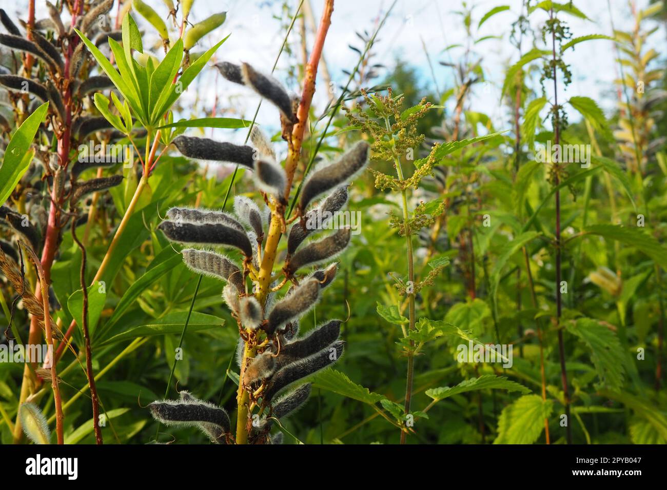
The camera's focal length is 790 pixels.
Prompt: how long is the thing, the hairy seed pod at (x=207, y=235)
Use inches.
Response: It's about 1.4 inches long.

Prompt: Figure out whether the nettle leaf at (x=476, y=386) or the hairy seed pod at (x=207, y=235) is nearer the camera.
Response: Looks like the hairy seed pod.

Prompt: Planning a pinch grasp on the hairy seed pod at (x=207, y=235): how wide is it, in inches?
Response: I'd say 0.3 inches.

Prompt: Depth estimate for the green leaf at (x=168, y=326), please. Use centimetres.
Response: It's 41.2 centimetres away.

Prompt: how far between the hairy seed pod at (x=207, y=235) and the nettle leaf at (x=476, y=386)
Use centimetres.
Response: That's roughly 14.9 centimetres.

